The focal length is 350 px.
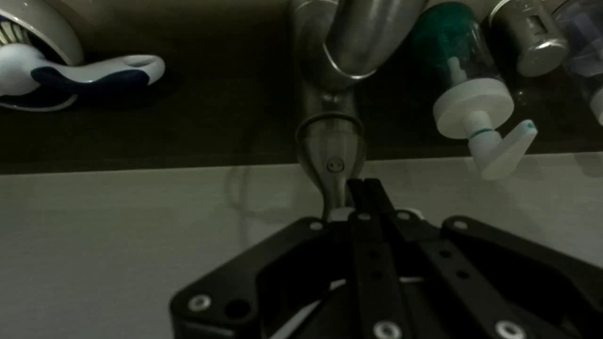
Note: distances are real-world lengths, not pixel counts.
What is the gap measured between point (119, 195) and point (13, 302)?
12.1 cm

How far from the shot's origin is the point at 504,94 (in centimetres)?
26.1

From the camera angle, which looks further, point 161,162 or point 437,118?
point 161,162

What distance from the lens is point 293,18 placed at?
0.297 m

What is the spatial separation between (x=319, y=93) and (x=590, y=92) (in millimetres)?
243

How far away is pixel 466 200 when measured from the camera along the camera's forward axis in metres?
0.337

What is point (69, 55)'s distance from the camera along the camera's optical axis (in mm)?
304

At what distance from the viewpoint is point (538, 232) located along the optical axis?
12.78 inches

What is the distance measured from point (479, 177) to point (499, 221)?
0.152 ft

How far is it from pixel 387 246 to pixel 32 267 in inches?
13.60

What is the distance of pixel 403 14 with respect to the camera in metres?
0.120

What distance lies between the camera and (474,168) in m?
0.350

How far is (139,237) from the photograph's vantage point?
323 millimetres

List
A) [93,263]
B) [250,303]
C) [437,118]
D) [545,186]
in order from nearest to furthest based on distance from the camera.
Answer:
[250,303], [437,118], [93,263], [545,186]

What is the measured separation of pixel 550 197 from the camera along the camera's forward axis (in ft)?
1.110

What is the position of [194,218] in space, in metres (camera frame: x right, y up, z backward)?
(-0.104, -0.046, -0.331)

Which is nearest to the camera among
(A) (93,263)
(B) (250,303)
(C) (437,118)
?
(B) (250,303)

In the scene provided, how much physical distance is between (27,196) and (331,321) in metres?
0.378

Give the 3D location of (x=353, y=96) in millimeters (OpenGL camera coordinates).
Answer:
(36, 53, -247)

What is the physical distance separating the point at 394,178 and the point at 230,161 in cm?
16.6

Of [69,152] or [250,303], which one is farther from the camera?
[69,152]

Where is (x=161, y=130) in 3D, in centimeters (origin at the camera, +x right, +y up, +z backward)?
(-14.6, 4.2, -35.6)

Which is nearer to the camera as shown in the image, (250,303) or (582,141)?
(250,303)
